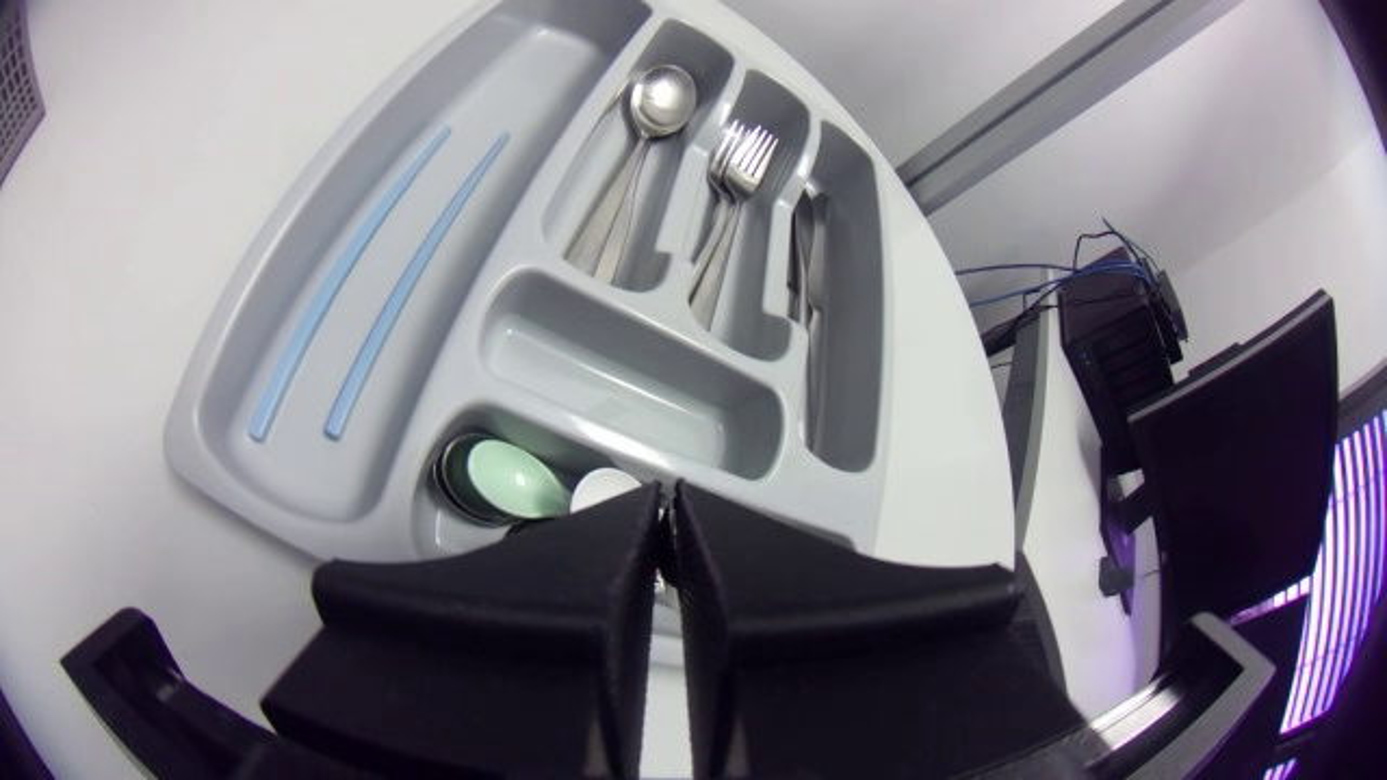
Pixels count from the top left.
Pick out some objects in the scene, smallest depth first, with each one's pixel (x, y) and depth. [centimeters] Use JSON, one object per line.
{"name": "blue chopstick", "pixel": [306, 328], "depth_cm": 15.4}
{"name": "blue chopstick", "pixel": [391, 310], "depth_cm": 17.6}
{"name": "gray cutlery tray", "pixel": [412, 291], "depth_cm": 18.4}
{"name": "metal spoon", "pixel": [664, 98], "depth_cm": 28.6}
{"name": "metal fork", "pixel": [740, 174], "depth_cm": 30.5}

